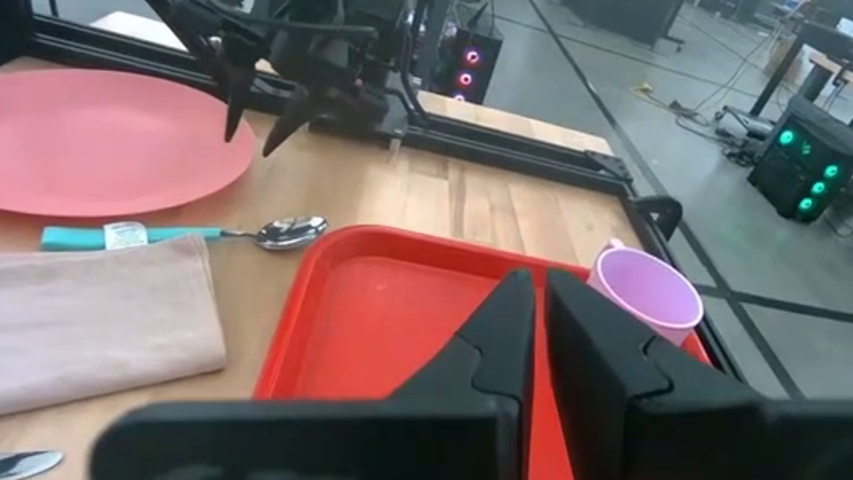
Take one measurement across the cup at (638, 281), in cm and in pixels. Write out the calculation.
Actual size ≈ 8.6 cm
Edges: (600, 255), (697, 323)
Size in the image = √((697 - 600)² + (323 - 255)²) = 118 px
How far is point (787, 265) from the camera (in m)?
2.753
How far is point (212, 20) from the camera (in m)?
0.381
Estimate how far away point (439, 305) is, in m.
0.439
